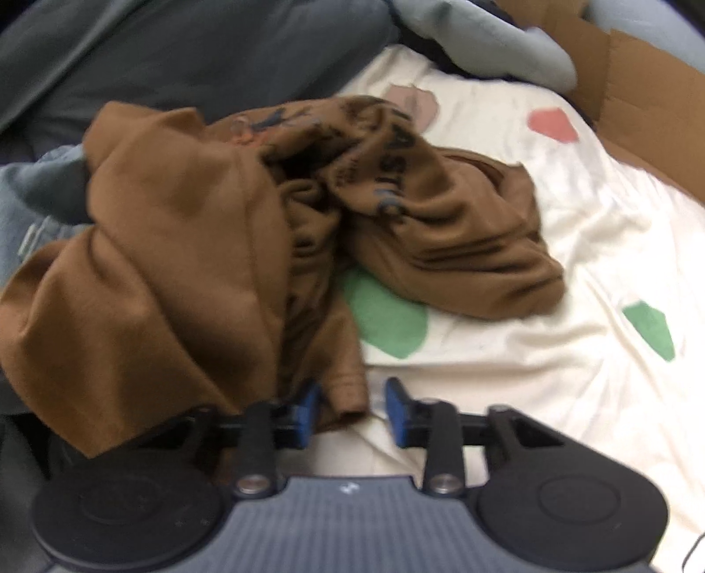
Q1. How far does the crumpled brown printed shirt seen at (x=229, y=246) lie from the point of view of this shot?
Options: 17.3 cm | 12.2 cm
A1. 12.2 cm

Q2. How far does pixel (x=283, y=166) lie from the point of view of this shot?
Options: 28.5 cm | 52.3 cm | 15.5 cm
A2. 15.5 cm

Q3. How far does pixel (x=511, y=385) lie from the point of view of this shot?
Options: 7.2 cm | 15.0 cm
A3. 15.0 cm

Q4. How far does the cream bear-print sheet seen at (x=550, y=352) lie from the point of view of this shot?
Options: 25.2 cm | 9.8 cm | 15.7 cm
A4. 15.7 cm

Q5. How far does pixel (x=335, y=274) lie from the point of view of this shot?
Options: 18.2 cm | 36.5 cm | 73.5 cm | 9.0 cm
A5. 18.2 cm

Q6. How far does pixel (x=370, y=205) lie from the point of view of this shot?
Options: 15.5 cm | 29.1 cm
A6. 15.5 cm

Q7. Guess how far pixel (x=129, y=528) is from the lens.
Options: 3.7 cm | 1.7 cm | 8.0 cm | 17.5 cm
A7. 3.7 cm

Q8. Let me know whether pixel (x=558, y=371) is farther from the camera than 8 cm.
Options: Yes | No
A8. Yes

